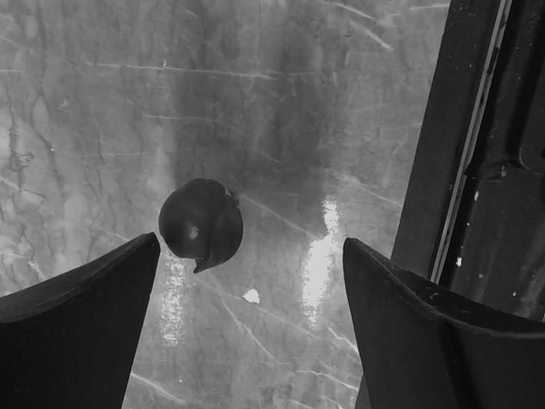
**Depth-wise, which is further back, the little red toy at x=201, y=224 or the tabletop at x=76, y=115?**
the tabletop

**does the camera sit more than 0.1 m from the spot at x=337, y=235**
yes

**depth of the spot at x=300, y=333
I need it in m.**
0.21 m

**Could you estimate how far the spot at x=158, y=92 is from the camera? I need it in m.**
0.18 m

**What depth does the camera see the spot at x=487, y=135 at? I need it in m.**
0.19 m

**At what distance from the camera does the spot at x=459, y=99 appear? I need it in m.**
0.19 m

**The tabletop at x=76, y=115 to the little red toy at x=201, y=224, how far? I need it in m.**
0.09 m

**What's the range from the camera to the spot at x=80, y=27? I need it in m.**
0.17 m

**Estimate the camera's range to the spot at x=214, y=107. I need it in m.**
0.18 m

